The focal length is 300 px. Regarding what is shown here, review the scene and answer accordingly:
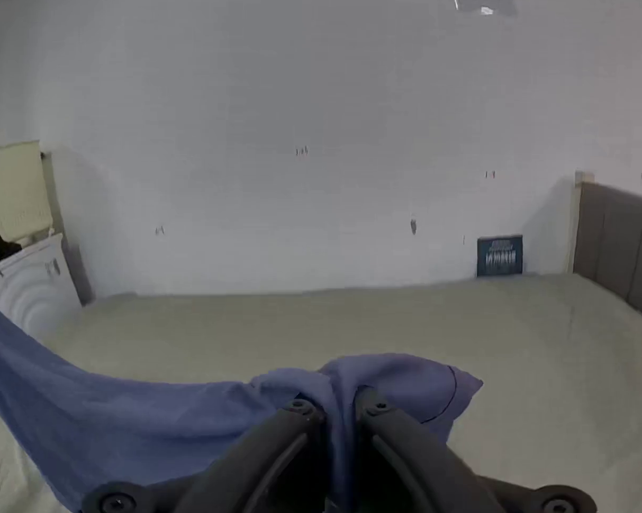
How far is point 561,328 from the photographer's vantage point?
0.549 metres

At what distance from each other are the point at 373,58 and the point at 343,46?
10.5 centimetres

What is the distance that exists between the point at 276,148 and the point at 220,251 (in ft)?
1.430

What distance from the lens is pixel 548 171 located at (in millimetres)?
808

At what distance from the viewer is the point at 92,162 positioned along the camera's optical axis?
1.084 m

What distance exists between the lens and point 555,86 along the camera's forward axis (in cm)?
70.4

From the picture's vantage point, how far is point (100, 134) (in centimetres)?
103.0

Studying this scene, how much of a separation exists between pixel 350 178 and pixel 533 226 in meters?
0.668

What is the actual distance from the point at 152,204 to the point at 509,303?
1312mm

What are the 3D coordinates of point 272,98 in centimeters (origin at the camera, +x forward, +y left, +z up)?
(89.3, 16.5, 51.6)

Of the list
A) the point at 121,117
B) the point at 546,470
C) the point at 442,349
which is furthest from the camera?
the point at 121,117

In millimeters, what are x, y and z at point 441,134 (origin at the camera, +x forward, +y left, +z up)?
(848, -375, 389)

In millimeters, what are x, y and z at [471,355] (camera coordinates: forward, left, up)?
(571, -320, -215)

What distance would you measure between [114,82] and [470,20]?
1379 mm

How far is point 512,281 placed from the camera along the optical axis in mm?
859

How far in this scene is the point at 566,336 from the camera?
51.6cm

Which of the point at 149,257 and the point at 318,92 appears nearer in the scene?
the point at 318,92

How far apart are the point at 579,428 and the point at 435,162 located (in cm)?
81.9

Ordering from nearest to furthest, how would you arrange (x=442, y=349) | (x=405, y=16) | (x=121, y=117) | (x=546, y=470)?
(x=546, y=470)
(x=442, y=349)
(x=405, y=16)
(x=121, y=117)

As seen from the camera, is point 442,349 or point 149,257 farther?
point 149,257

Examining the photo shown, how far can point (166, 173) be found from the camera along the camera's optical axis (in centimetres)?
104.1

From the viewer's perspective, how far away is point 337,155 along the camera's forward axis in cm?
92.6

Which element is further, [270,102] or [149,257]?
[149,257]
